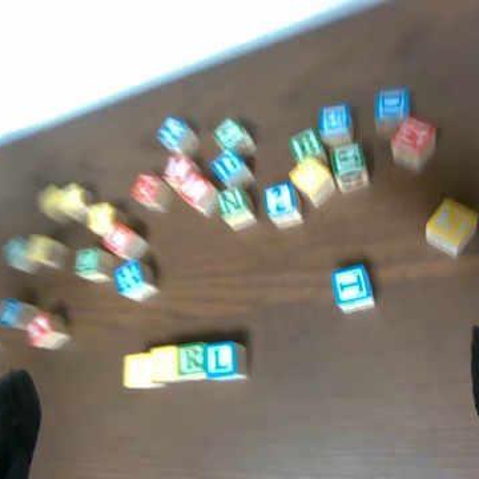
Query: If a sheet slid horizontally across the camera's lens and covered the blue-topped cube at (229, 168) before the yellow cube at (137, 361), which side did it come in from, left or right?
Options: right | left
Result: right
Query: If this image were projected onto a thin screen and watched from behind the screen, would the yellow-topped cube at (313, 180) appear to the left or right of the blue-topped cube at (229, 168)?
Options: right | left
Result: left
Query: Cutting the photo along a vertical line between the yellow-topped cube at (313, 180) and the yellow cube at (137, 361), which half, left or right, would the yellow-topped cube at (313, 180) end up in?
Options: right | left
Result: right
